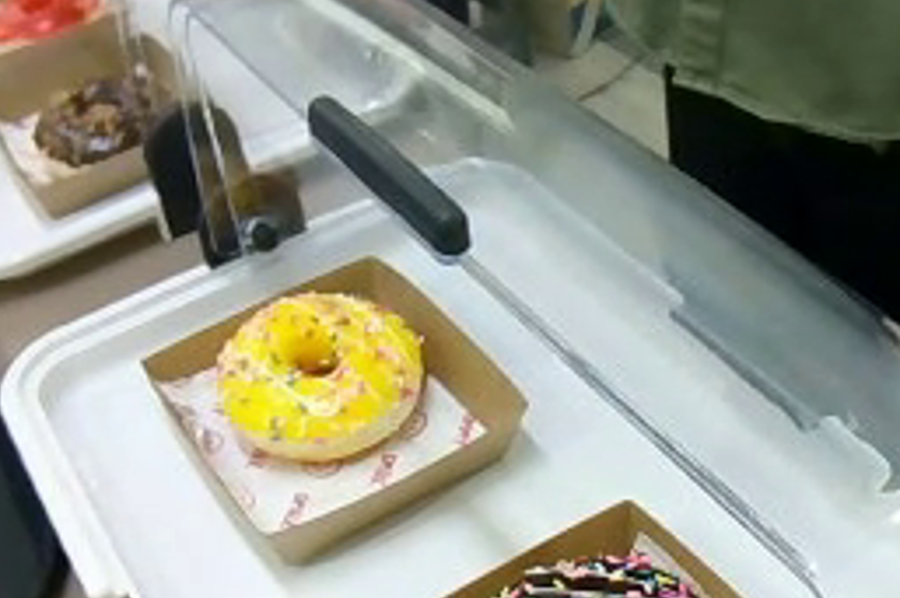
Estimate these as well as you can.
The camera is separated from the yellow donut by 0.578 m.
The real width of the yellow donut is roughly 0.092 m.
